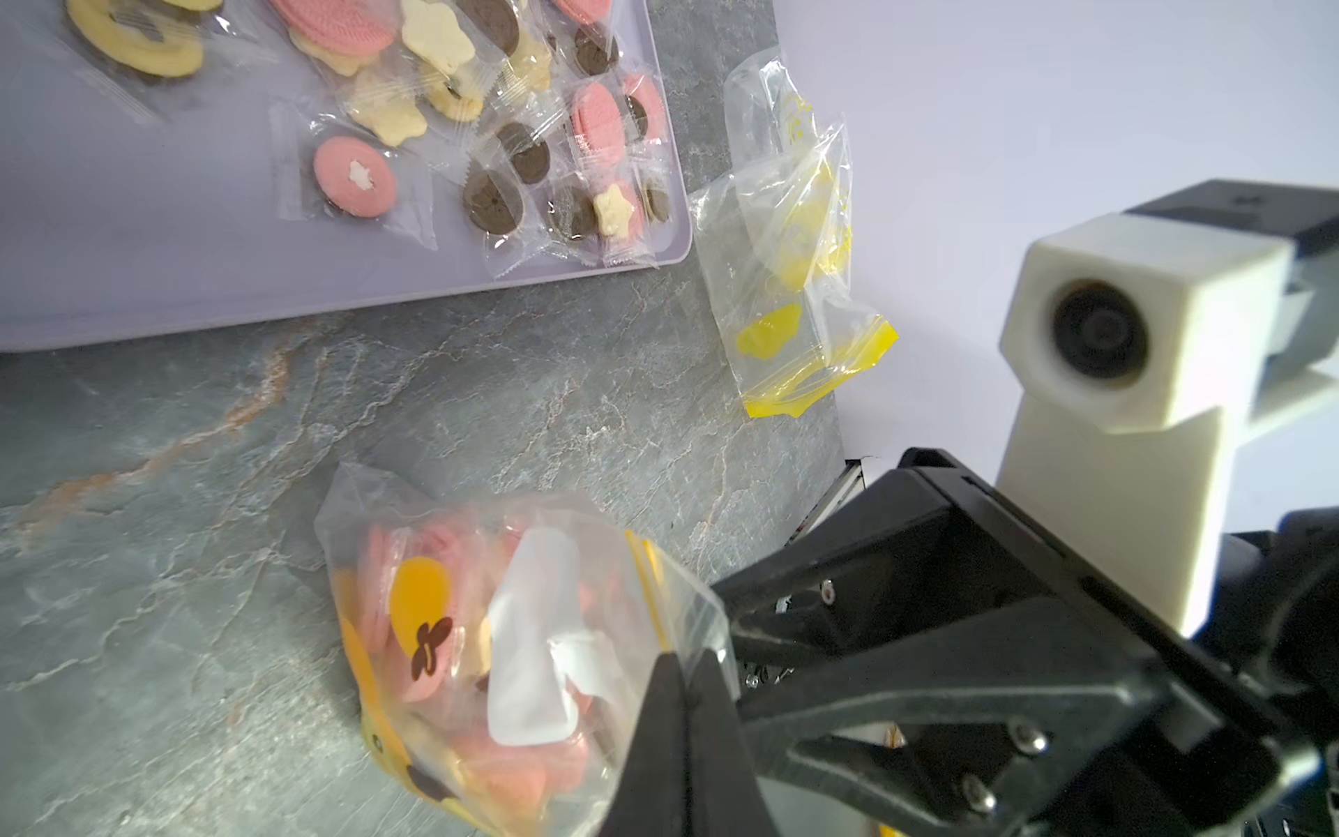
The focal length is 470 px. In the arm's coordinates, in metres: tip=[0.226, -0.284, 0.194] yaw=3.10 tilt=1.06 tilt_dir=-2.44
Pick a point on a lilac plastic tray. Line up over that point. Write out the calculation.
Lilac plastic tray: at (146, 242)
Spot straight below the gripper: (348, 584)
Offset right in the picture ≈ -0.072 m
Offset up in the picture ≈ 0.114 m
Picture right, in the arm's axes = (cos(yaw), sin(yaw)) = (cos(3.10), sin(3.10)) = (-0.999, 0.042)
Picture up, in the arm's axes = (-sin(yaw), cos(yaw)) = (-0.042, -0.999)
Move = offset right · picture right + offset up · picture up = -0.072 · (-0.999, 0.042) + 0.114 · (-0.042, -0.999) = (0.067, -0.117) m
Target = tip + move = (0.226, -0.284) + (0.067, -0.117) = (0.293, -0.401) m
Length of the move = √(0.067² + (-0.117)²) = 0.135 m
Already lined up (within 0.02 m)? 0.135 ≥ 0.02, so no
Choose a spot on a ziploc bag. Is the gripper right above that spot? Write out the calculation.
Ziploc bag: at (802, 335)
Spot straight below the gripper: (348, 584)
Offset right in the picture ≈ 0.295 m
Offset up in the picture ≈ 0.160 m
Picture right, in the arm's axes = (cos(yaw), sin(yaw)) = (cos(3.10), sin(3.10)) = (-0.999, 0.042)
Picture up, in the arm's axes = (-sin(yaw), cos(yaw)) = (-0.042, -0.999)
Move = offset right · picture right + offset up · picture up = 0.295 · (-0.999, 0.042) + 0.160 · (-0.042, -0.999) = (-0.301, -0.147) m
Target = tip + move = (0.226, -0.284) + (-0.301, -0.147) = (-0.075, -0.431) m
Length of the move = √((-0.301)² + (-0.147)²) = 0.335 m
Lined up (within 0.02 m)? 0.335 ≥ 0.02, so no
